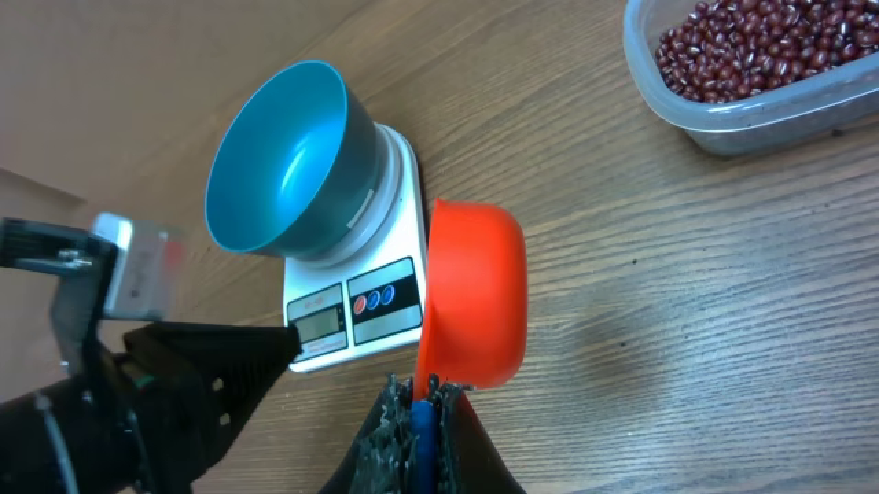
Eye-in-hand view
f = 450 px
Edge to edge, the orange-red scoop spans 3 cm.
The distance between the camera and the white scale comes out to 37 cm.
The depth of the blue bowl is 43 cm.
